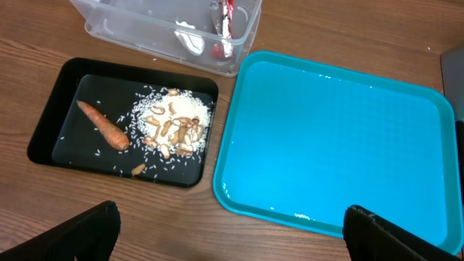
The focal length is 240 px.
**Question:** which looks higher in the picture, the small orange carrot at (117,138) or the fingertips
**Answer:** The small orange carrot at (117,138)

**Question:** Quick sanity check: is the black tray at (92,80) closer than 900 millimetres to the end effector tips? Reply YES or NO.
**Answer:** YES

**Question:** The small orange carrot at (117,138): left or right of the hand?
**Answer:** Left

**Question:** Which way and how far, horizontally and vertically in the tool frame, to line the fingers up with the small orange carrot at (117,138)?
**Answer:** Left 187 millimetres / down 105 millimetres

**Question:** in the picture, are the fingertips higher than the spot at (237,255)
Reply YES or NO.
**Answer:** YES

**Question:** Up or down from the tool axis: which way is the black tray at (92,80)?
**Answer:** Down

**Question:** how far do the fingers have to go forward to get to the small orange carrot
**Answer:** 263 millimetres

